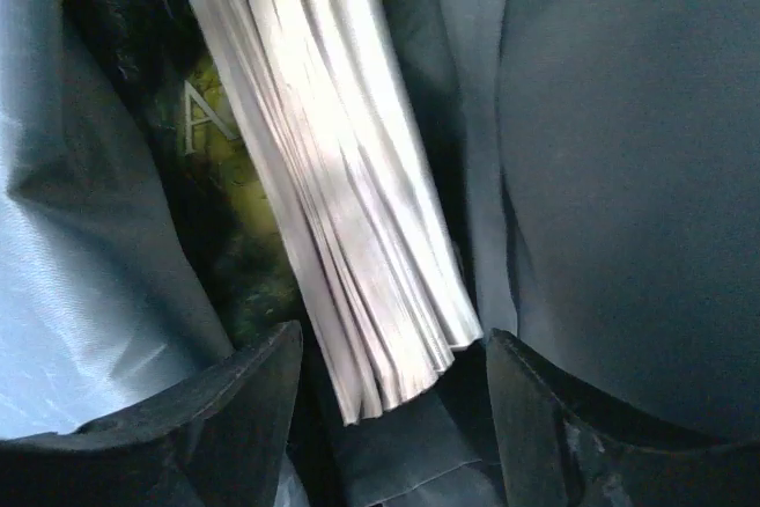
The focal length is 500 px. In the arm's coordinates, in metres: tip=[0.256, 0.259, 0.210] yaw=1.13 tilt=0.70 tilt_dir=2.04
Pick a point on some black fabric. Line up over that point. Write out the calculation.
Black fabric: pixel (695, 110)
Where the gripper would land: (363, 311)
Offset right in the picture ≈ 0.076 m
Offset up in the picture ≈ 0.064 m
Picture right, in the arm's axes = (cos(yaw), sin(yaw)) = (cos(1.13), sin(1.13)) = (0.427, 0.904)
Picture up, in the arm's axes = (-sin(yaw), cos(yaw)) = (-0.904, 0.427)
Move = offset right × picture right + offset up × picture up = 0.076 × (0.427, 0.904) + 0.064 × (-0.904, 0.427) = (-0.025, 0.096) m
Target = tip + move = (0.256, 0.259) + (-0.025, 0.096) = (0.231, 0.355) m
Length of the move = √((-0.025)² + 0.096²) = 0.099 m
Lined up already (within 0.02 m)? 0.099 ≥ 0.02, so no
